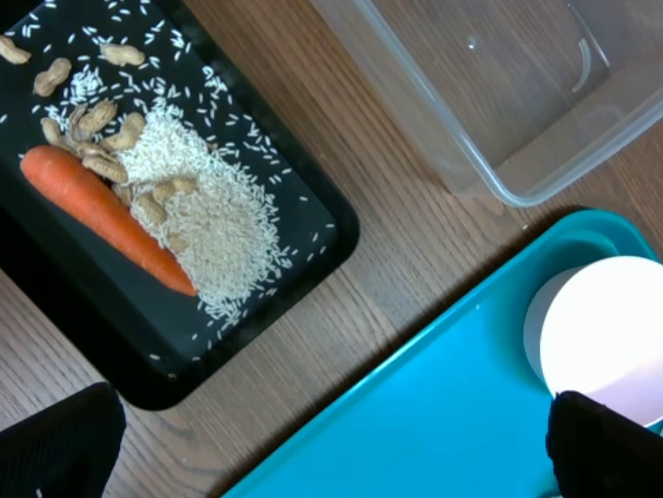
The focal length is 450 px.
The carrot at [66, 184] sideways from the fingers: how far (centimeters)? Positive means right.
-16.9
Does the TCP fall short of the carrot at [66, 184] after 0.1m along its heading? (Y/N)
Y
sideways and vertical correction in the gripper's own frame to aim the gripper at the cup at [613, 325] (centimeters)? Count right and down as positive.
[20.7, 12.5]
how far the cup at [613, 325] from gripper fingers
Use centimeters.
31.6
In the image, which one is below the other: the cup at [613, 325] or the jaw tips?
the jaw tips
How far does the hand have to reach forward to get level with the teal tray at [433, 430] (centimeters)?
17.2
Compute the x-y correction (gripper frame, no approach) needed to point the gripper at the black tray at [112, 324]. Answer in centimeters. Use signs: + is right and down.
[-15.5, 11.0]
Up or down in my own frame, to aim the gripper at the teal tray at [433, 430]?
down
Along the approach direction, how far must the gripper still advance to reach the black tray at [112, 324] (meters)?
0.184
